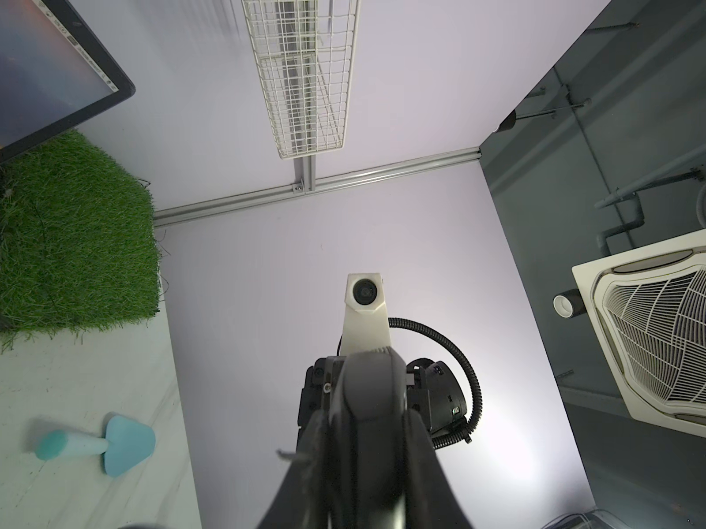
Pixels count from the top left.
As seen in the photo, which lies farther from the camera: the surface at 398,361 or the surface at 76,204? Return JSON. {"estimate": "surface at 76,204"}
When you look at this photo, can you tell me which of the two, the surface at 64,462 or the surface at 523,496, is positioned farther away from the camera that took it? Return JSON. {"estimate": "surface at 523,496"}
From the camera, how far is the surface at 543,394 in centimetres? Roughly is fine. Return JSON. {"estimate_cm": 83}
